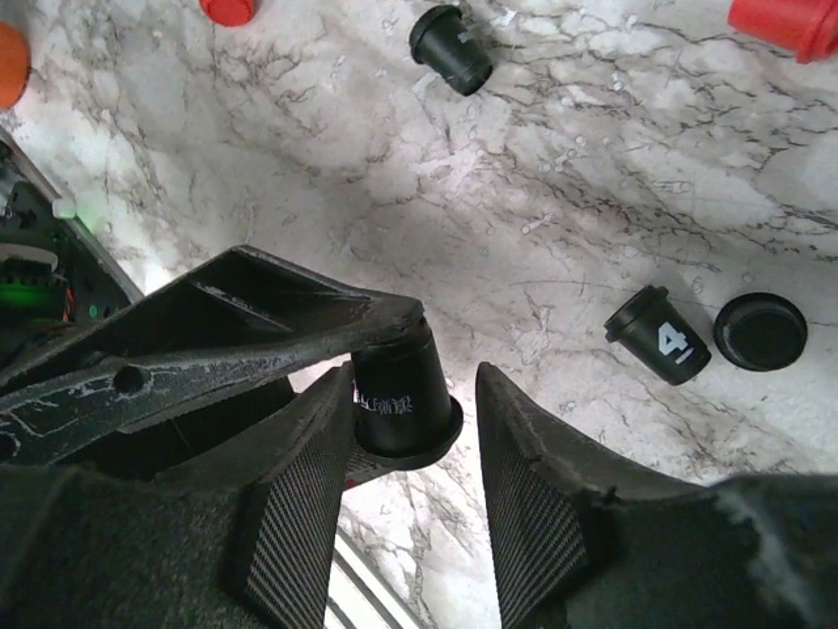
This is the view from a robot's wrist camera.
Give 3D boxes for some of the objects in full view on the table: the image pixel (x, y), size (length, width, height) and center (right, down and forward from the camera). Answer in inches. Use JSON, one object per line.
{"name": "black round lid", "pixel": [761, 332], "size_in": [1.2, 1.2, 1.7], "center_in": [5.9, 0.3, 8.9]}

